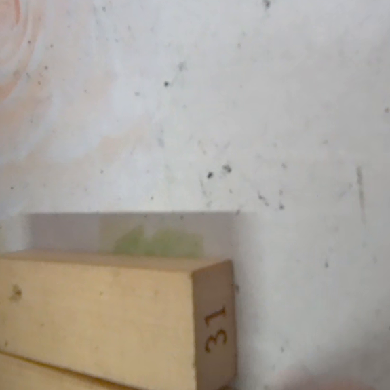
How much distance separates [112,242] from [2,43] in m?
0.074

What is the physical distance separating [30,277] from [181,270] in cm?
5.0

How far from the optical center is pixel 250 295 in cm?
9.8

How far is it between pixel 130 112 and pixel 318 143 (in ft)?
0.173

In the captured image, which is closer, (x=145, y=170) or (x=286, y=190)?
(x=286, y=190)

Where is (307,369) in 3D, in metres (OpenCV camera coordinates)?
(0.023, 0.033, 0.090)

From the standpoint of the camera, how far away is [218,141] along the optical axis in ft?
0.336

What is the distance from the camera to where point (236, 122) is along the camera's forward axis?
99 millimetres

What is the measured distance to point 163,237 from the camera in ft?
0.373

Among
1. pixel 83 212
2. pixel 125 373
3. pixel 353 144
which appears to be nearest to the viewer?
pixel 353 144

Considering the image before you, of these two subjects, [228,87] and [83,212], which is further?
[83,212]

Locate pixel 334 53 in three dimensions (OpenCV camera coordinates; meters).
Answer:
(0.027, -0.025, 0.084)

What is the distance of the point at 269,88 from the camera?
93 mm

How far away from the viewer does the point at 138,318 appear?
9.9 cm

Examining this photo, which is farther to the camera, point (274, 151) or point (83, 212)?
point (83, 212)

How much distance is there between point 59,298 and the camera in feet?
0.383

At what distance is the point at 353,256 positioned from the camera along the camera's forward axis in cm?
8.3

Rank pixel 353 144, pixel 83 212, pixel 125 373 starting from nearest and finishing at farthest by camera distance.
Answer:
pixel 353 144 → pixel 125 373 → pixel 83 212

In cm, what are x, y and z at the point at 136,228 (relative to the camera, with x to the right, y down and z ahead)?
(-1.4, 0.8, 12.0)

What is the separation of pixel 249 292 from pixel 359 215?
29mm

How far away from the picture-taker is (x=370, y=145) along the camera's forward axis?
80 mm

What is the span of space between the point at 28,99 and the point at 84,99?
26mm
